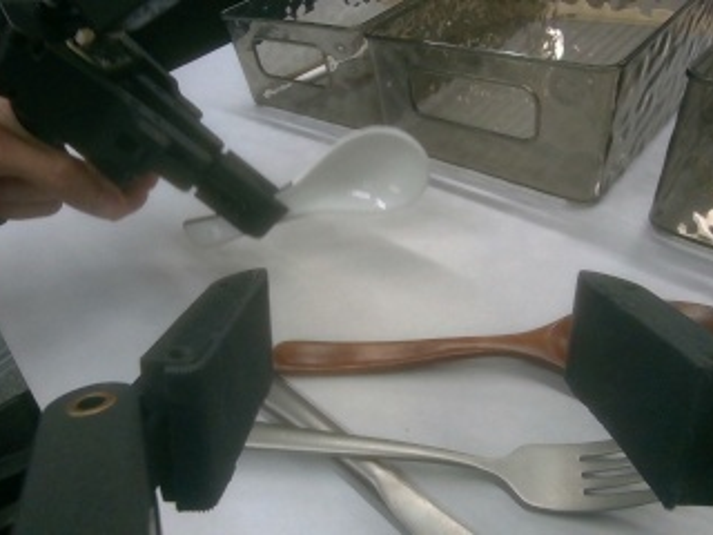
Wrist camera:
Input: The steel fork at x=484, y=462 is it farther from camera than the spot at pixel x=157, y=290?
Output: no
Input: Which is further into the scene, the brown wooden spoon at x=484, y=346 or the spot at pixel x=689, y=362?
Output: the brown wooden spoon at x=484, y=346
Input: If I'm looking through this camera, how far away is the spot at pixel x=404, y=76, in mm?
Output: 287 mm
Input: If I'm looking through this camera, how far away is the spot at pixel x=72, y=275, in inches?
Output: 12.0 in
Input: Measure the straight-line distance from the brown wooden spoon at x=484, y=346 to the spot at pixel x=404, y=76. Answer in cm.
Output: 17.5 cm
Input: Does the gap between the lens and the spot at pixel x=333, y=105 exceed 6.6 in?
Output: yes
